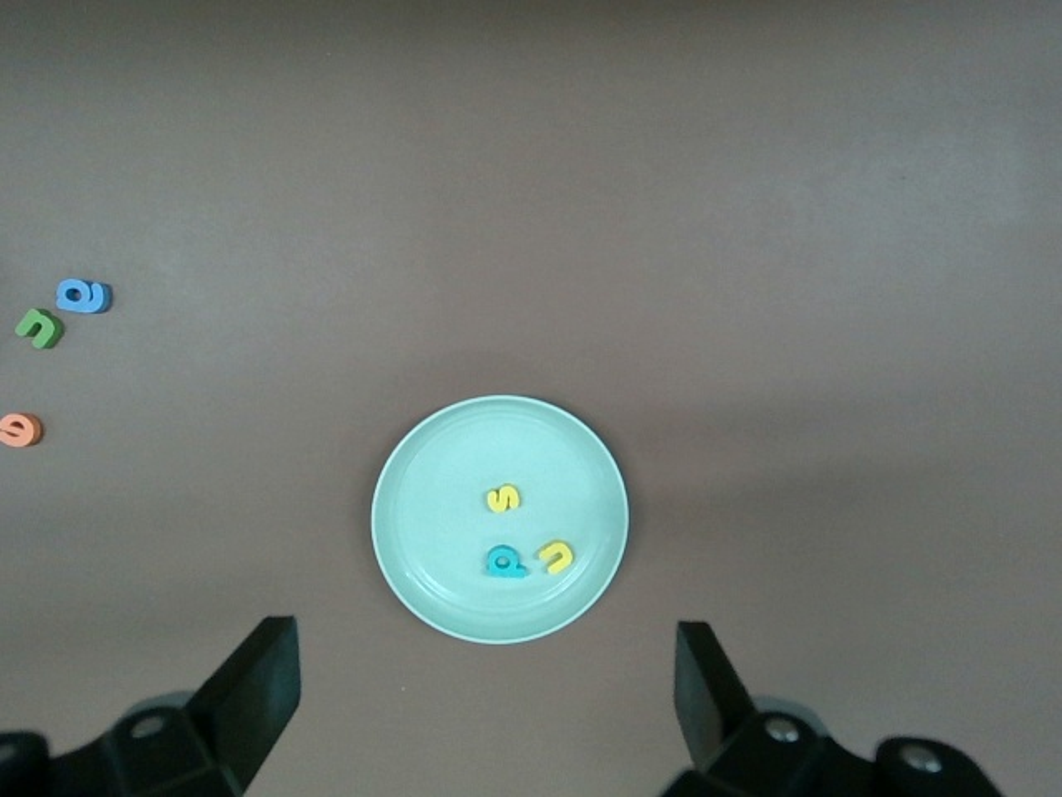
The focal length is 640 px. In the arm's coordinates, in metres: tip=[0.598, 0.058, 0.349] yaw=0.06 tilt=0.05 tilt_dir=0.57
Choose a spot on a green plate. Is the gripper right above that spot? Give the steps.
Green plate: pixel (440, 532)
Where the gripper would land: (497, 437)
Error right in the image ≈ -0.047 m
Error up in the image ≈ -0.076 m
Image right, in the arm's axes = (cos(yaw), sin(yaw)) = (cos(0.06), sin(0.06)) = (0.998, 0.060)
Image up, in the arm's axes = (-sin(yaw), cos(yaw)) = (-0.060, 0.998)
Move = error right * image right + error up * image up = -0.047 * (0.998, 0.060) + (-0.076) * (-0.060, 0.998) = (-0.042, -0.079) m
New position = tip + move = (0.598, 0.058) + (-0.042, -0.079) = (0.556, -0.021) m
Distance to move = sqrt((-0.042)^2 + (-0.079)^2) = 0.089 m
Lined up (within 0.02 m)? 0.089 >= 0.02, so no
